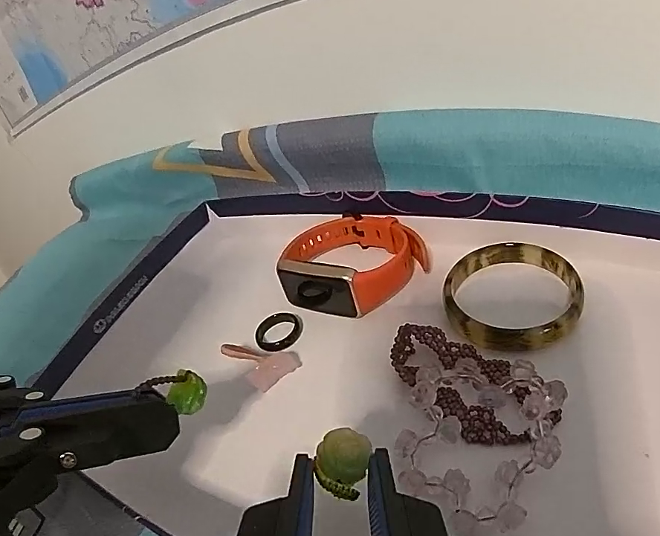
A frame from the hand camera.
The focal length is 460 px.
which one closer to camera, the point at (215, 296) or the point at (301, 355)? the point at (301, 355)
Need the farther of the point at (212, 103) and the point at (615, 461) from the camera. the point at (212, 103)
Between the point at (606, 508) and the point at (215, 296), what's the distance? around 21.7 centimetres
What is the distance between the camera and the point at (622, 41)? around 19.3 centimetres
